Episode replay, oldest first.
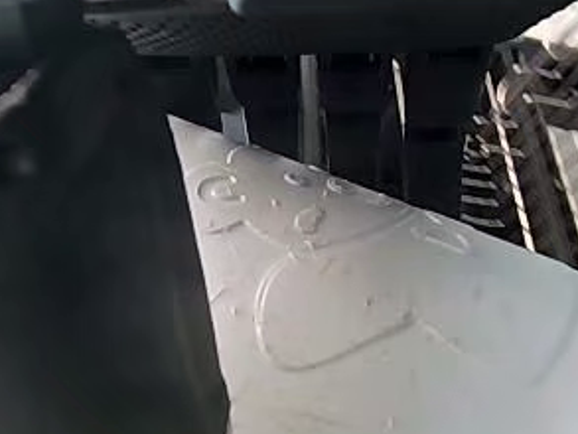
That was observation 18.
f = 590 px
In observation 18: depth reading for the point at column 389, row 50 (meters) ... 0.088
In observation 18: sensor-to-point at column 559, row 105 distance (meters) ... 0.600
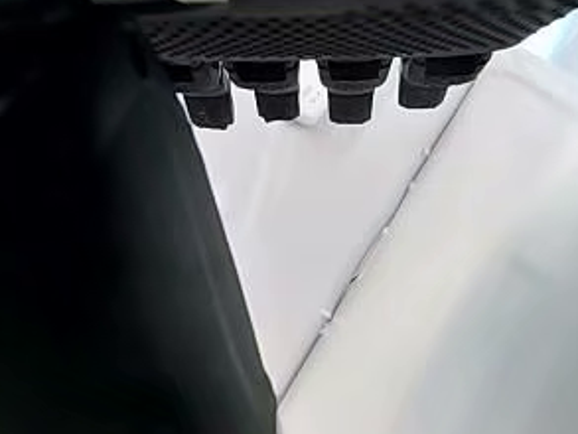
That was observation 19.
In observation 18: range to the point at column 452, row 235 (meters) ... 0.103
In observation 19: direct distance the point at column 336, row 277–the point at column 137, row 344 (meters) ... 0.609
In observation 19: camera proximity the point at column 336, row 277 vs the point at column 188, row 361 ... point at column 188, row 361
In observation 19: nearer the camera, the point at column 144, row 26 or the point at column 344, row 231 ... point at column 144, row 26
